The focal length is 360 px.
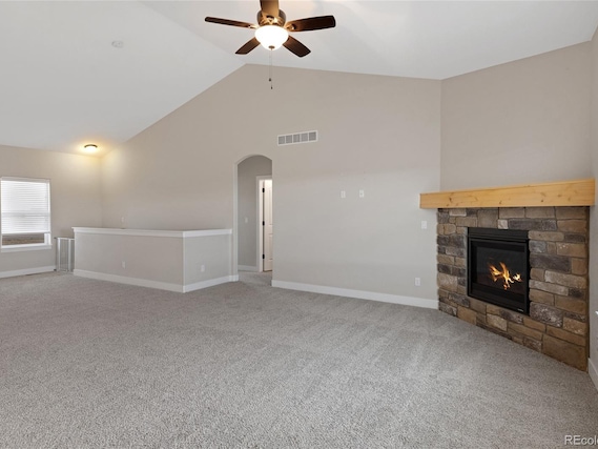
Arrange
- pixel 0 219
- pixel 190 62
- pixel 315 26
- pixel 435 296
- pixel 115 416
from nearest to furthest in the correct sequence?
pixel 115 416
pixel 315 26
pixel 435 296
pixel 190 62
pixel 0 219

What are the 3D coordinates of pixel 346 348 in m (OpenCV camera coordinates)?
(0.45, 1.19, 3.41)

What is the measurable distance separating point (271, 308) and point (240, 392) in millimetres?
2276

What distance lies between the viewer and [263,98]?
246 inches

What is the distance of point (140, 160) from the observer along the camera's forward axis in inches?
312

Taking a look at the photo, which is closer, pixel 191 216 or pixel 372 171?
pixel 372 171

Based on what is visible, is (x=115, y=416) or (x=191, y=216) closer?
(x=115, y=416)

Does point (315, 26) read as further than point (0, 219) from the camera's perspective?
No

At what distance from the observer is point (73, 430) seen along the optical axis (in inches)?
83.6

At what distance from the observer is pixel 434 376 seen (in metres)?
2.82

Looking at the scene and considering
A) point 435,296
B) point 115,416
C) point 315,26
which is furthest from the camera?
point 435,296

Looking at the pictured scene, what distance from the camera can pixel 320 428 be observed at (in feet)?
7.05

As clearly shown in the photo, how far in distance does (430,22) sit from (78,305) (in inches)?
220

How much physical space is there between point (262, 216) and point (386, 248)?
3.58 m

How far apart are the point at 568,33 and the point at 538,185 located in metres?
1.39

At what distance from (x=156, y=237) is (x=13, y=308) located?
215 centimetres

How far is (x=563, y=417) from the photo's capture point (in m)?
2.26

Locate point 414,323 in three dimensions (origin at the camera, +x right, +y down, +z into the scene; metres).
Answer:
(1.35, 1.15, 4.17)

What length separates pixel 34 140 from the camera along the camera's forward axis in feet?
23.6

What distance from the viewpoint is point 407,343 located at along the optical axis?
11.6 ft

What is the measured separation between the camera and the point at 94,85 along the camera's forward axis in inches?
229

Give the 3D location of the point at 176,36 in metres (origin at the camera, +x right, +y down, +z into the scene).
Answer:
(-1.77, -2.71, 5.11)

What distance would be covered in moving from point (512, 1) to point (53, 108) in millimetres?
6874
